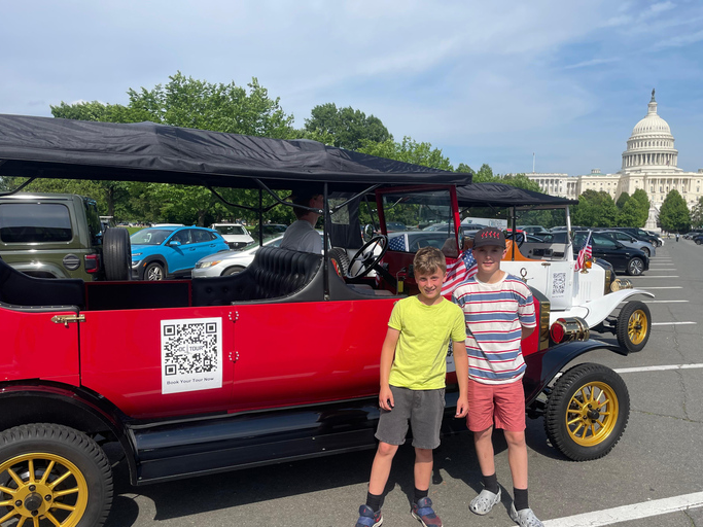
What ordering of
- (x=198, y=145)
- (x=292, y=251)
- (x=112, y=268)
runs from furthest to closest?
(x=112, y=268) > (x=292, y=251) > (x=198, y=145)

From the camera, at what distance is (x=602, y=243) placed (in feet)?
62.9

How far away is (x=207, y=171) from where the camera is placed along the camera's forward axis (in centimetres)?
278

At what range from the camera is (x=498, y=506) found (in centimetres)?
313

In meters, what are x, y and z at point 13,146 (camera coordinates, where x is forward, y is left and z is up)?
(2.52, 1.60, 0.55)

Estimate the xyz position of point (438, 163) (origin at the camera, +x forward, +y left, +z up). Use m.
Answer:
(35.98, -6.06, 6.94)

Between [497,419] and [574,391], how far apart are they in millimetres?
894

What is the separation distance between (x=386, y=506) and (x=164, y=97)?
98.1 feet

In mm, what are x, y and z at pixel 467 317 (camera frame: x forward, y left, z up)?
(2946, -660, -306)

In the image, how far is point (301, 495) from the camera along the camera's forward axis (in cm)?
326

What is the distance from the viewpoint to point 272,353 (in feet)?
10.1

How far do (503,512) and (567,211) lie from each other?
6.71 metres

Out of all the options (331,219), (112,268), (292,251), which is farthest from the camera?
(112,268)

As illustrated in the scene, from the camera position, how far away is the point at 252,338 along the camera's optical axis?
3014 millimetres

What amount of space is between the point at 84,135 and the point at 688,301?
41.6 ft

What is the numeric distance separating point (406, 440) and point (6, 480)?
2.07m

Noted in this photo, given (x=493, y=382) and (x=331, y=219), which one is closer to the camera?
(x=493, y=382)

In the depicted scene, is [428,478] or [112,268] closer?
[428,478]

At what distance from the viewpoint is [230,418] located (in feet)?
10.1

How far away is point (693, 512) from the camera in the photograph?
3.04 metres

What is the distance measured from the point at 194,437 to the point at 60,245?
6.42 meters

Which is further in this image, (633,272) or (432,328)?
(633,272)

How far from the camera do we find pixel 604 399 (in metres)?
3.74
